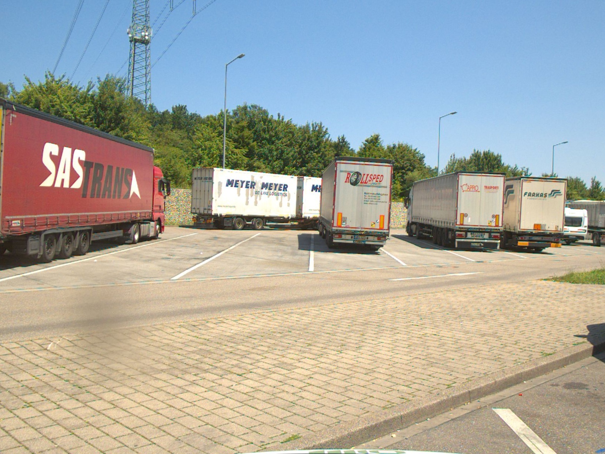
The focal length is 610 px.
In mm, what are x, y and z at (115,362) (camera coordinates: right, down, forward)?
(-1807, 1245, 5975)

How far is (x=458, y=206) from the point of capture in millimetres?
31906

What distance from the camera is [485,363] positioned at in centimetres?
635

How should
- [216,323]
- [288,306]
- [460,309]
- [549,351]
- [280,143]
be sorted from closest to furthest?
[549,351], [216,323], [460,309], [288,306], [280,143]

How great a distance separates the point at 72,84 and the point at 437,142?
130ft

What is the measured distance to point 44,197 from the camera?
56.4ft

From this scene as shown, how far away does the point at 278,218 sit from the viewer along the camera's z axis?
46.3 meters

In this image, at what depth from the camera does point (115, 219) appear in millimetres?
23225

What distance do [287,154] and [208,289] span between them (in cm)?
4543

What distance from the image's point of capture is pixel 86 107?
4344 cm

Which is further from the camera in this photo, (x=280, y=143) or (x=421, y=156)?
(x=421, y=156)

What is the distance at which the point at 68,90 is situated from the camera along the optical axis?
149 feet

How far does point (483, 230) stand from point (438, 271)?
15440 mm

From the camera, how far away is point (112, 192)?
74.9ft

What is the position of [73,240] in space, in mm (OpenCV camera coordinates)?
(-7200, 417, 19530)

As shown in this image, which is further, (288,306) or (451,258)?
(451,258)

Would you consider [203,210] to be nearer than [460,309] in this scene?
No

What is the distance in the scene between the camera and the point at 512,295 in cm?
1182

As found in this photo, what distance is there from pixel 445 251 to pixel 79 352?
26.1 m

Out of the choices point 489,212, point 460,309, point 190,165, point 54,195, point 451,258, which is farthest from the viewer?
point 190,165

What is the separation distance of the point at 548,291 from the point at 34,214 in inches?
517

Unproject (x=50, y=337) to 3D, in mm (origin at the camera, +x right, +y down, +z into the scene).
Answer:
(-2811, 1172, 6925)

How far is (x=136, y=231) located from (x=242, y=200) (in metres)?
17.6
